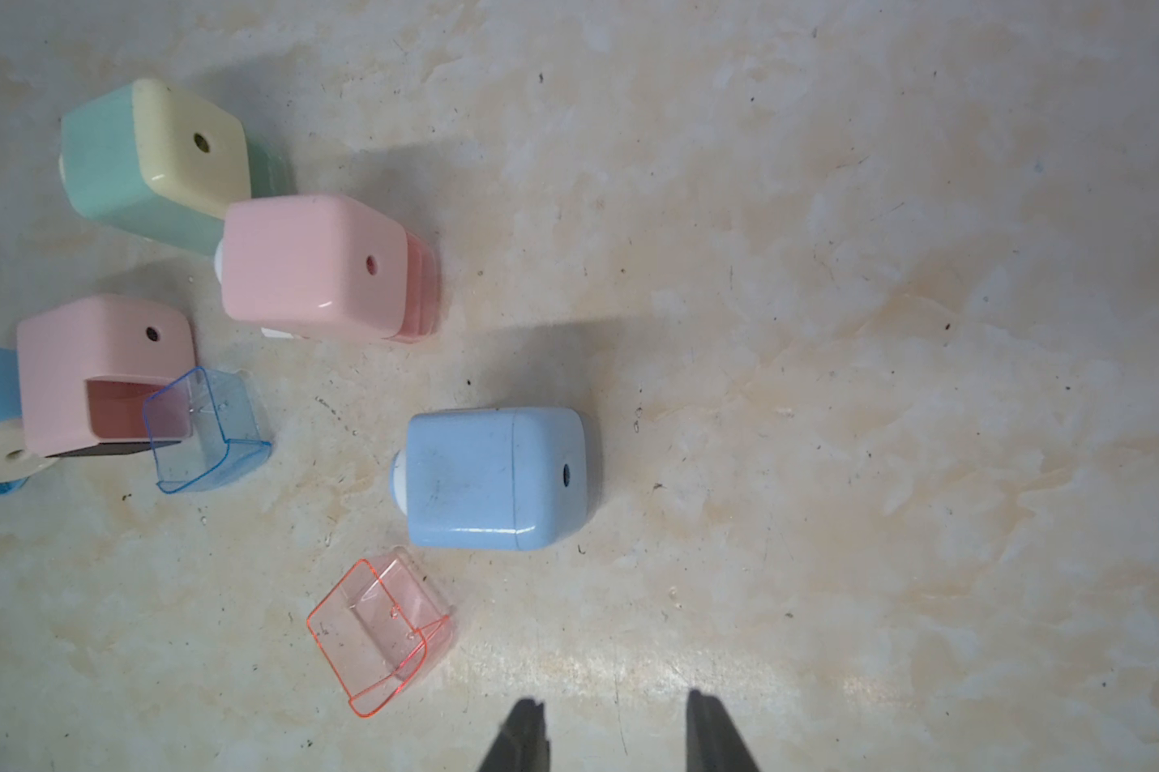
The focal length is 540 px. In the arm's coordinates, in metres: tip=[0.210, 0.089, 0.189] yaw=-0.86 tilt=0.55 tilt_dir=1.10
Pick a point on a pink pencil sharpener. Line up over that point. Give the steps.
Pink pencil sharpener: at (98, 355)
Going straight down, the gripper lands at: (706, 527)
Error right in the image ≈ -0.316 m
Error up in the image ≈ 0.079 m
Image right, in the arm's axes = (cos(yaw), sin(yaw)) = (cos(-0.86), sin(-0.86)) = (0.652, -0.758)
Image up, in the arm's axes = (-sin(yaw), cos(yaw)) = (0.758, 0.652)
Move = error right × image right + error up × image up = -0.316 × (0.652, -0.758) + 0.079 × (0.758, 0.652) = (-0.146, 0.291) m
Goal = tip + move = (0.210, 0.089) + (-0.146, 0.291) = (0.064, 0.380) m
Length of the move = √((-0.146)² + 0.291²) = 0.326 m
Lined up to begin with (within 0.02 m)? 0.326 ≥ 0.02, so no
